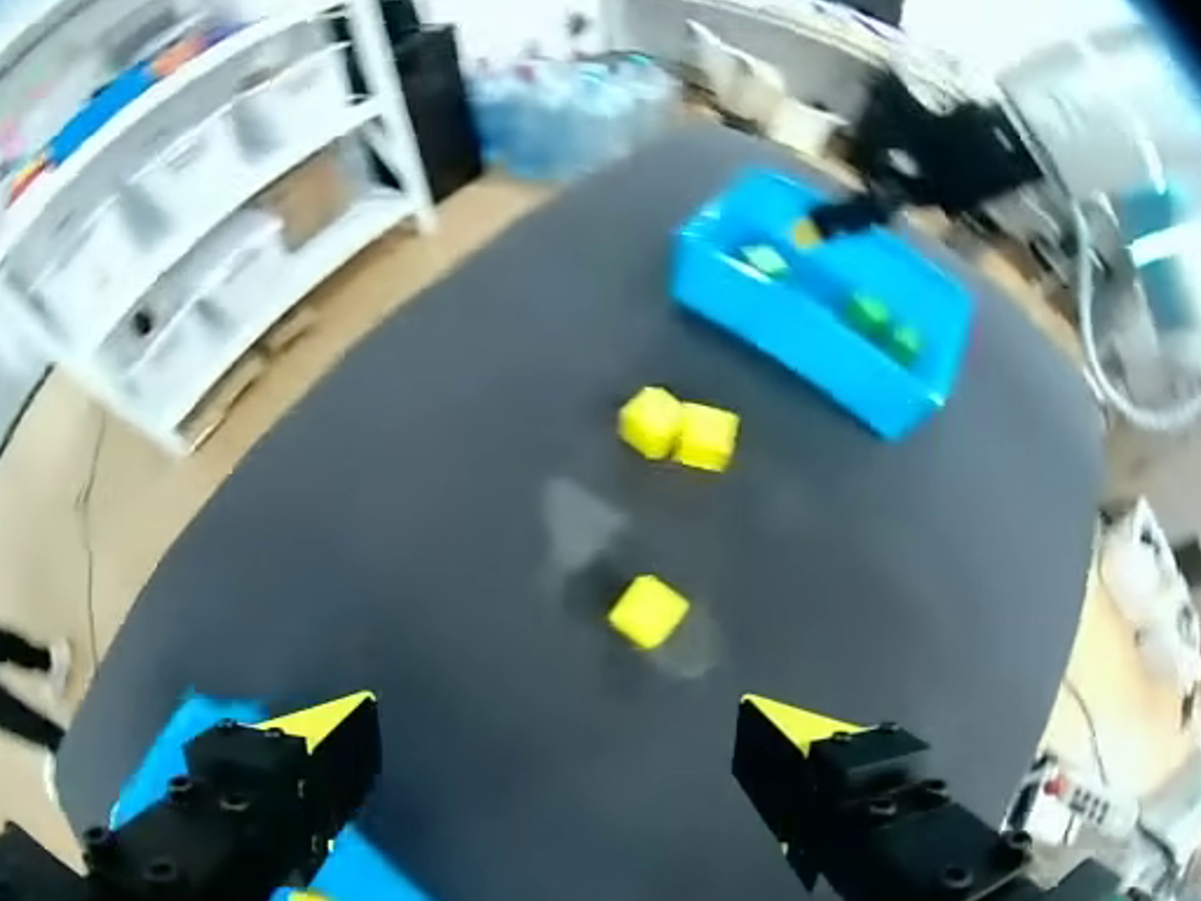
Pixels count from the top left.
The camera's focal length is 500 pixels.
What gripper opening do I need for the yellow cube located at column 650, row 611 in cm?
Answer: 3.5 centimeters
What's the camera's distance to the yellow cube located at column 650, row 611 in cm?
Answer: 26.9 centimeters
